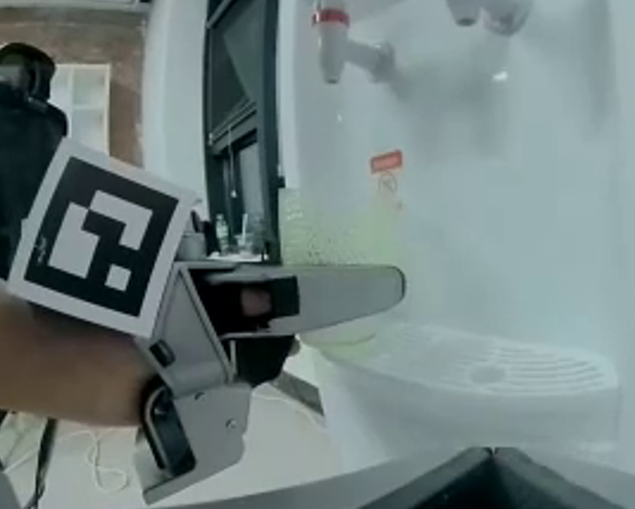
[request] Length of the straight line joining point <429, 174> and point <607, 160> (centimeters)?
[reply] About 12 cm.
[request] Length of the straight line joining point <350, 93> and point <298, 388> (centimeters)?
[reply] About 107 cm.
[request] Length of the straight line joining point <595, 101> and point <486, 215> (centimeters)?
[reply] About 9 cm.
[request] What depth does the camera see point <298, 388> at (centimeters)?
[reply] About 120 cm.
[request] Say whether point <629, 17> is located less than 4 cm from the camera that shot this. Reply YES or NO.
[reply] NO.
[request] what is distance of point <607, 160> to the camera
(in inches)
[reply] About 5 in.
